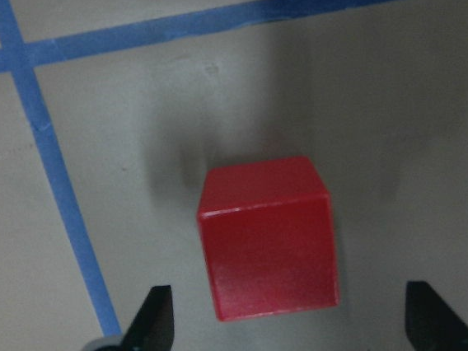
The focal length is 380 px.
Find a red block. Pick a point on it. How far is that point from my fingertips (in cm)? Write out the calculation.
Where the fingertips would meet: pixel (286, 291), depth ≈ 16.0 cm
Red block: pixel (266, 222), depth ≈ 14.0 cm
Forward = object depth - fingertip depth = 14.0 - 16.0 = -2.0 cm
Right of the fingertips ≈ -0.9 cm
Down from the fingertips ≈ -3.2 cm
Total distance = √(forward² + right² + down²) = √((-2.0)² + (-0.9)² + (-3.2)²) = 3.9 cm
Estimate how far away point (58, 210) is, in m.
0.187
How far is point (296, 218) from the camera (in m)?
0.140
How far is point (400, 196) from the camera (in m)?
0.193
